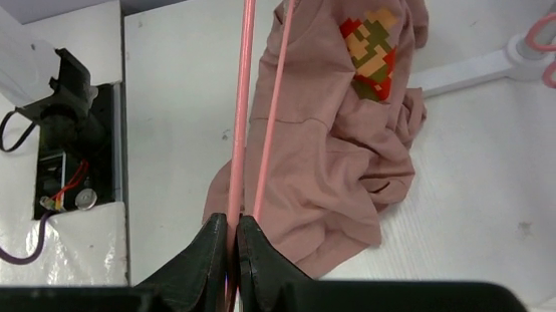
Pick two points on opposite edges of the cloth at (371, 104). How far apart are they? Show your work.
True span ≈ 17.0 cm
Edge pixels: (282, 91), (424, 112)
Span in pixels = √((424 − 282)² + (112 − 91)²) = 144 px
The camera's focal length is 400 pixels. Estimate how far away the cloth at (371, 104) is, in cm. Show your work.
Depth = focal length × true span / span in pixels = 400 × 17.0 / 144 = 47.2 cm
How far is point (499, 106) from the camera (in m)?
0.482
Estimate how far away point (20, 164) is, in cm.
57.3
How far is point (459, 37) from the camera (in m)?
0.537
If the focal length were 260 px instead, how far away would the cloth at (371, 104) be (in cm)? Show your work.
Depth = focal length × true span / span in pixels = 260 × 17.0 / 144 = 30.7 cm
